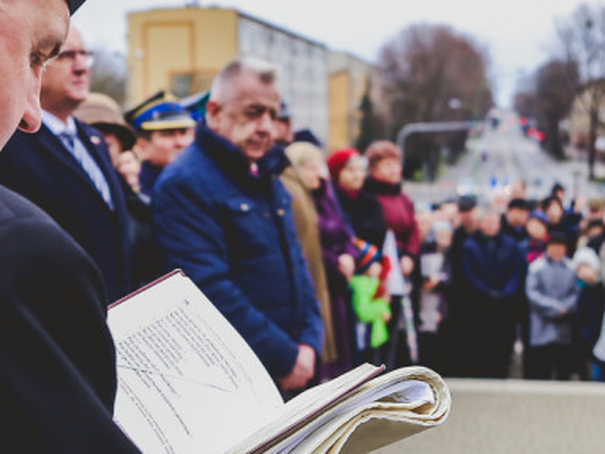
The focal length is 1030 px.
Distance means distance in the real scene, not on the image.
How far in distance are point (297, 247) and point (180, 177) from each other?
0.69m

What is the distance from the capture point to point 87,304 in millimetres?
935

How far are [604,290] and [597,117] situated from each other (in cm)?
4867

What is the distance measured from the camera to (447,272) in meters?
10.1

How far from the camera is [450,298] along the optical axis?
9842mm

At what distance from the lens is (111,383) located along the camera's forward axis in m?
1.01

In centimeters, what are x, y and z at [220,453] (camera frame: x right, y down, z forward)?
(-11, 31, 142)

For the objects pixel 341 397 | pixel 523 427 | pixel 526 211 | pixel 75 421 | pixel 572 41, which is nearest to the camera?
pixel 75 421

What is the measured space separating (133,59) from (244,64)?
56.9 m

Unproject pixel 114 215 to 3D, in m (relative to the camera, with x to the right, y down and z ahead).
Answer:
(-0.67, -0.04, 3.64)

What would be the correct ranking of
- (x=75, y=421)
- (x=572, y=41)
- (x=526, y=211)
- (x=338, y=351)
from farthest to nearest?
1. (x=572, y=41)
2. (x=526, y=211)
3. (x=338, y=351)
4. (x=75, y=421)

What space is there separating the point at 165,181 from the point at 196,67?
57230 mm

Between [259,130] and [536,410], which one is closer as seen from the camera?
[259,130]

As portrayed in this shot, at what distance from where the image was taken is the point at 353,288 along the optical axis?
7167 millimetres

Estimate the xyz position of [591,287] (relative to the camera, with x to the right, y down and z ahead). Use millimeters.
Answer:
(2676, 573, 10086)

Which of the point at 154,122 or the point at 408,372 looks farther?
the point at 154,122

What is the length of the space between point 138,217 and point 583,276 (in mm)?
6275

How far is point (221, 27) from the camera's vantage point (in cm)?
6117

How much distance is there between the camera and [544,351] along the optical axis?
987cm

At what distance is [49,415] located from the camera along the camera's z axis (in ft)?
2.86

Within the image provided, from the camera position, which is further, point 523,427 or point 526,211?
point 526,211

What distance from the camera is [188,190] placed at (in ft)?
14.3

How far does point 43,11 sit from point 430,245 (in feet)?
36.2
